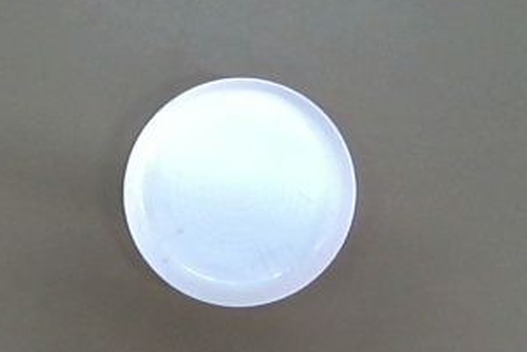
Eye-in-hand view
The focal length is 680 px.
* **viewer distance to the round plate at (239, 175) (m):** 0.550
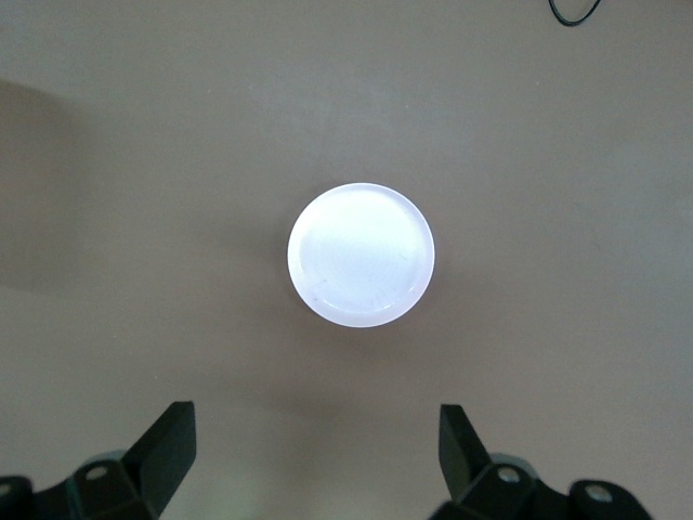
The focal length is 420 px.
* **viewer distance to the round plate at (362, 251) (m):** 0.542
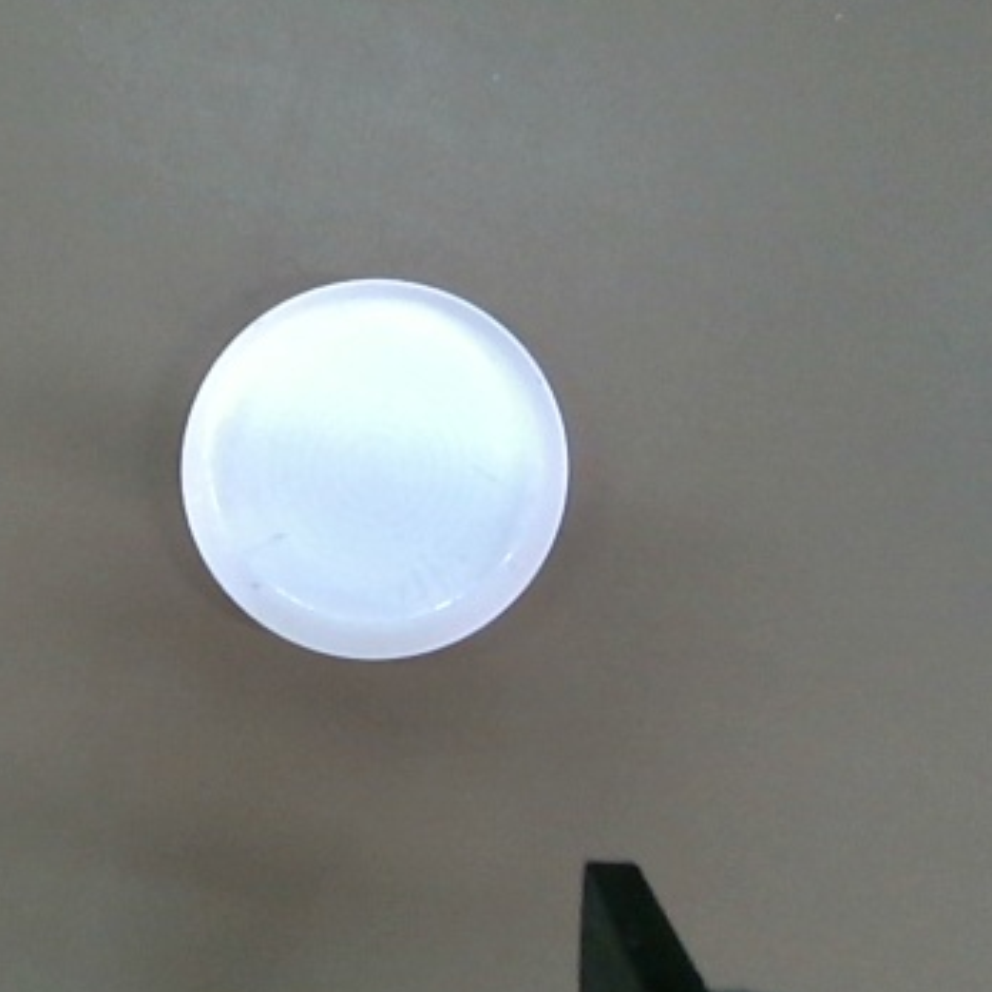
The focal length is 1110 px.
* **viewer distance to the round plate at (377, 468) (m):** 0.543
